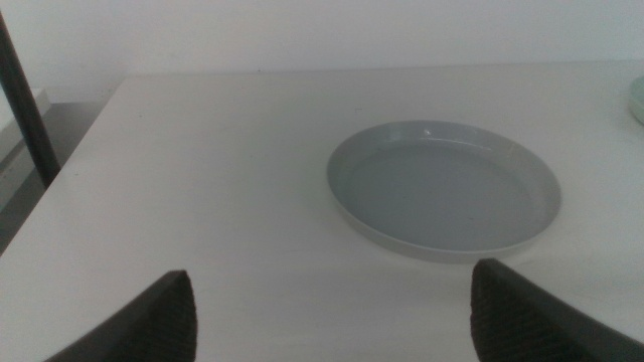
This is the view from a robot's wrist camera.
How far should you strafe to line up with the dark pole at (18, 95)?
left 9.8 in
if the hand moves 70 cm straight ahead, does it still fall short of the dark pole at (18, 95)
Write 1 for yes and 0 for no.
0
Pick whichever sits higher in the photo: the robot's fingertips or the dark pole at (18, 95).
the dark pole at (18, 95)
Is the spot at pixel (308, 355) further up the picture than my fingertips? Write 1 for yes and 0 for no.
0
